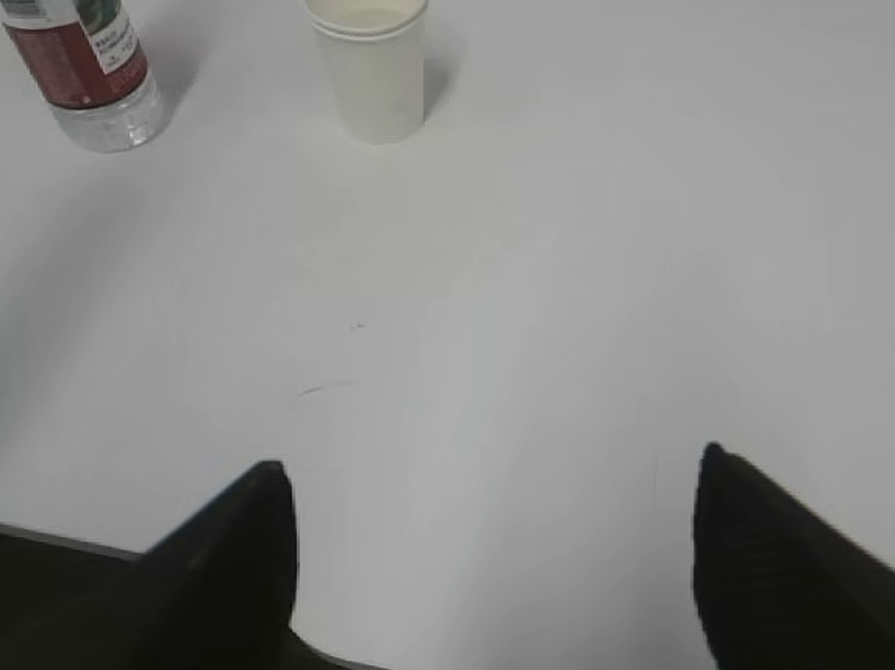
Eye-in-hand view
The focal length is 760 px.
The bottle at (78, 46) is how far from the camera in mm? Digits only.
413

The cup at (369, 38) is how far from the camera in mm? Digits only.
405

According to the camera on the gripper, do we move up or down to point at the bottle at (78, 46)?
up

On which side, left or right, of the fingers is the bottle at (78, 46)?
left

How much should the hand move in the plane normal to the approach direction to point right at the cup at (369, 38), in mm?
left 60, then up 53

